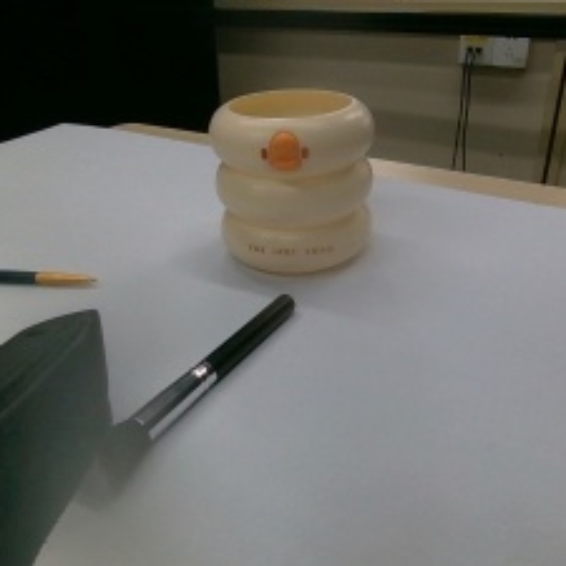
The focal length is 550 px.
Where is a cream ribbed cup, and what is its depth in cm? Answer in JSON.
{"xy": [290, 137], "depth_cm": 30.1}
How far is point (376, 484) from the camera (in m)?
0.213
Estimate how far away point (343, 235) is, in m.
0.345
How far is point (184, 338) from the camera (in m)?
0.298
